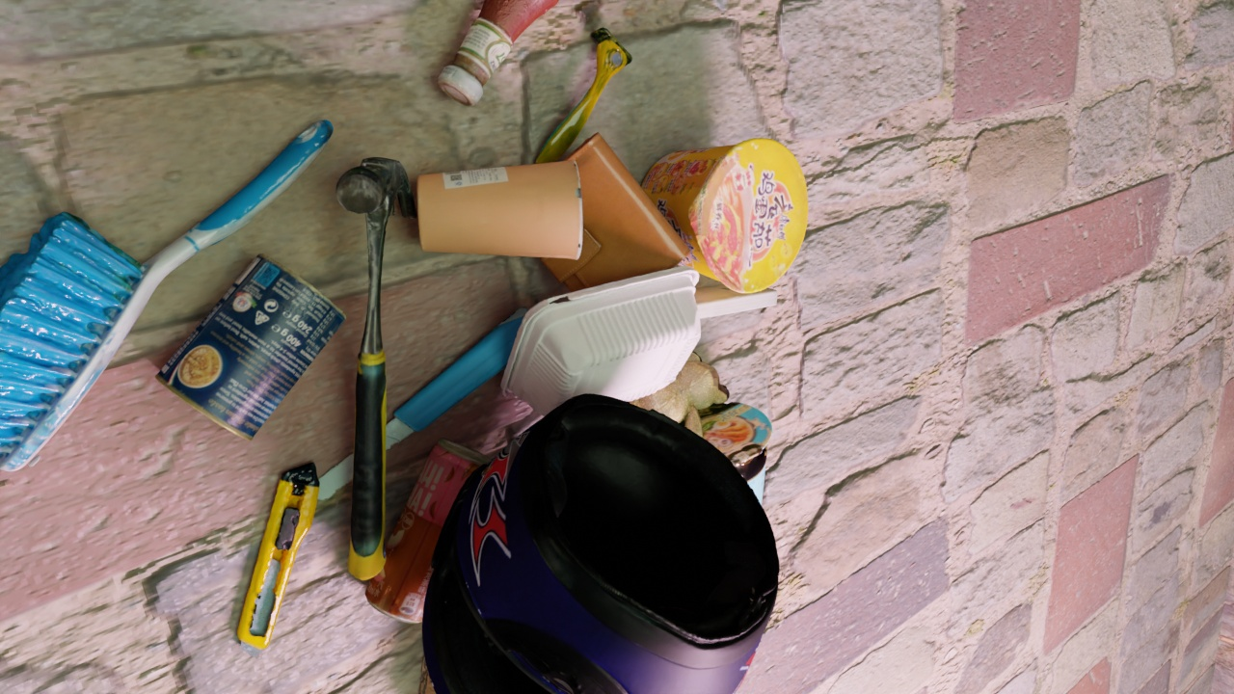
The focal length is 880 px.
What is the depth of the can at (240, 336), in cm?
61.5
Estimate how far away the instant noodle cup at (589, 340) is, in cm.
76.9
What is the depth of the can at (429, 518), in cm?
74.4
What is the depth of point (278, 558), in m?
0.681
